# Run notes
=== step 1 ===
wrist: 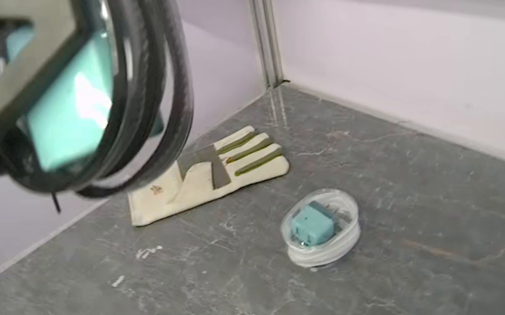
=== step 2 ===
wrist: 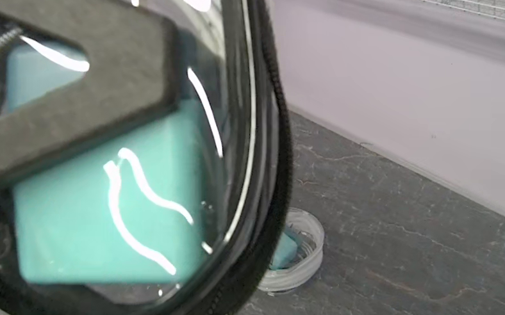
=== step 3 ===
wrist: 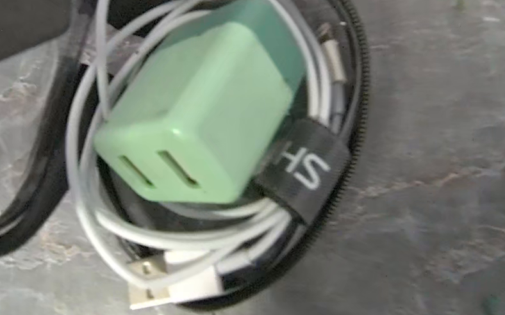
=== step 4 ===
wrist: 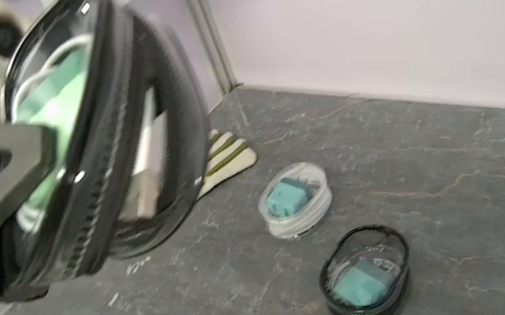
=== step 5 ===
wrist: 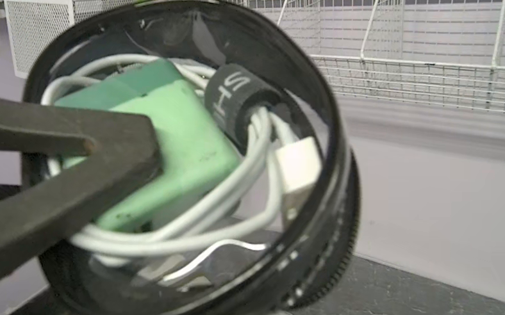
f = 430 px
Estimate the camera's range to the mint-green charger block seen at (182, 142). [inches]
About 4.2 inches.
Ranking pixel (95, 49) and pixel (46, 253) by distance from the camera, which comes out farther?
Pixel (95, 49).
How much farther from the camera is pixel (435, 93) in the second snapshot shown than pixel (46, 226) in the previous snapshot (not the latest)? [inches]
19.4 inches.
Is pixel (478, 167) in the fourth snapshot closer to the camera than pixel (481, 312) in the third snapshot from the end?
No.
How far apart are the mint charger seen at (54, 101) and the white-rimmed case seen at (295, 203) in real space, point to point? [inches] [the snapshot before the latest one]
About 17.1 inches.
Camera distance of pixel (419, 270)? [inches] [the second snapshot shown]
About 20.6 inches.
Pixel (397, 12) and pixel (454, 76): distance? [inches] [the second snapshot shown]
About 4.3 inches.
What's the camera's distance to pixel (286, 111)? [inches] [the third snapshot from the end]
About 4.4 inches.
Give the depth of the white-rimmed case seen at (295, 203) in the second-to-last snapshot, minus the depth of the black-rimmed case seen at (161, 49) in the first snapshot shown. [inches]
17.1 inches.
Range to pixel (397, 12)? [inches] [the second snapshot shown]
About 23.9 inches.
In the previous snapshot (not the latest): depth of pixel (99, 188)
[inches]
About 4.7 inches.
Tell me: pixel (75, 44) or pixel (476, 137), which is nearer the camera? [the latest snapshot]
Pixel (75, 44).
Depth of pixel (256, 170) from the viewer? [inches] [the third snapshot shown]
About 4.2 inches.
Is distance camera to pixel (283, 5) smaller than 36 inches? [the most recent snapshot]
Yes.
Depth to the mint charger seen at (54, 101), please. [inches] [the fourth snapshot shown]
About 5.6 inches.
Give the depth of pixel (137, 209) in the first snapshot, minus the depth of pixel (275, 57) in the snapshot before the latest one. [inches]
-7.1 inches.
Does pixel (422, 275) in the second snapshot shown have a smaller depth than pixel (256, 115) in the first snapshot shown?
Yes.
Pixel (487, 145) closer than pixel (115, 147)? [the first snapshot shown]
No.
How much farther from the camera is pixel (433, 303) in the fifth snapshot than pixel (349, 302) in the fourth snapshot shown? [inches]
6.7 inches.
